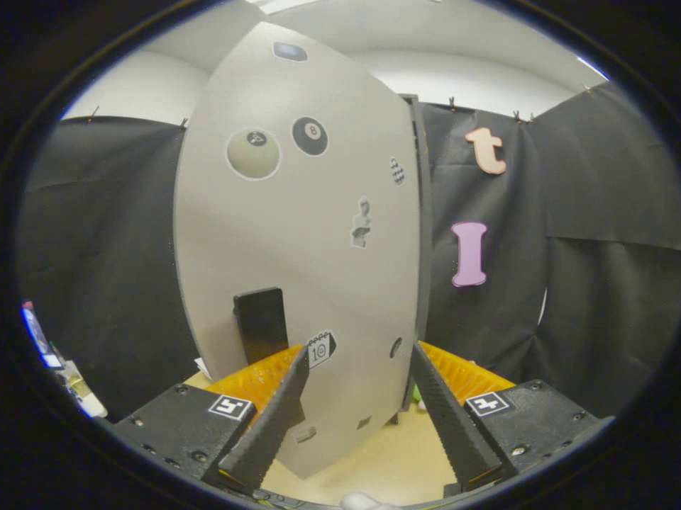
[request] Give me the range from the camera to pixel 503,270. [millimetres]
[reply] The camera is 792 mm from pixel 503,270.
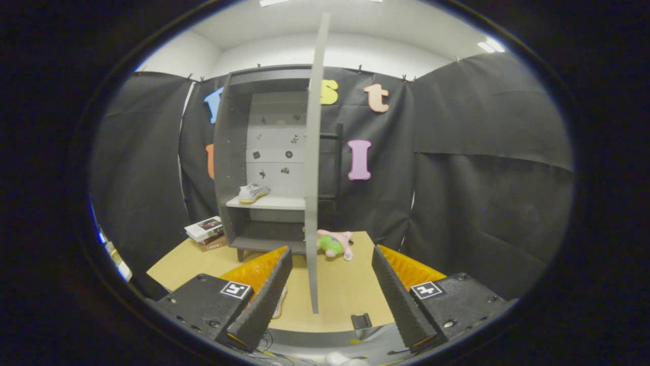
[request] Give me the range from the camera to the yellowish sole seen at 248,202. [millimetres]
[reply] The camera is 573 mm from the yellowish sole seen at 248,202.
